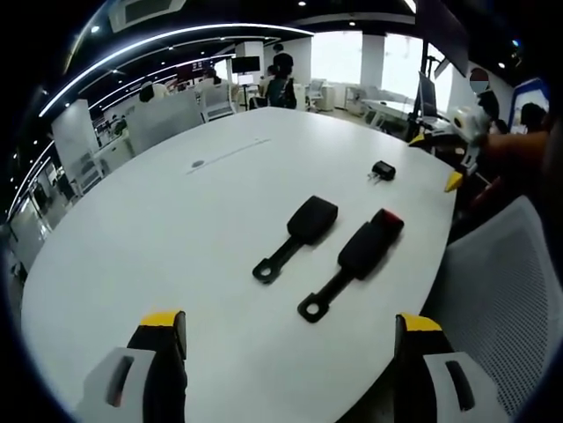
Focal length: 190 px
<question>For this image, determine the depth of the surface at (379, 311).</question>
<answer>191mm</answer>
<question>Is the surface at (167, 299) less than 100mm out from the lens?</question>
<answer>No</answer>
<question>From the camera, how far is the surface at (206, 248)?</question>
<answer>268mm</answer>
